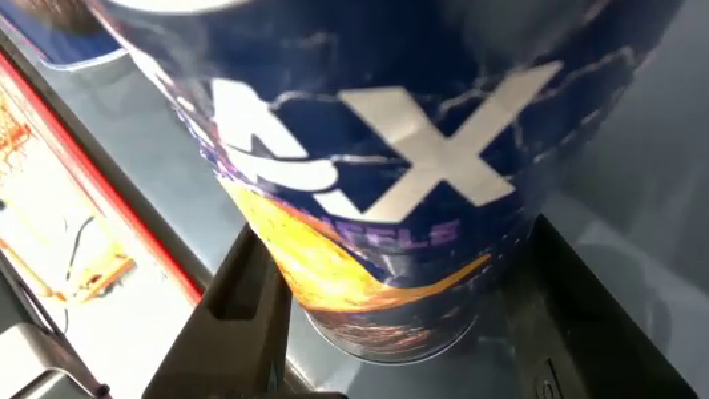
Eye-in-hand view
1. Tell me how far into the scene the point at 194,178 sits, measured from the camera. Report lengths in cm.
21.7 cm
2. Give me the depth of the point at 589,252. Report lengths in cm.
18.6 cm
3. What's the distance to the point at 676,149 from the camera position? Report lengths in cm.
20.1 cm
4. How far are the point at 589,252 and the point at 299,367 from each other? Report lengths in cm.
13.4 cm
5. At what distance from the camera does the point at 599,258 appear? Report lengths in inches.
7.3 in
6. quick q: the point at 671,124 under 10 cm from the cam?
no
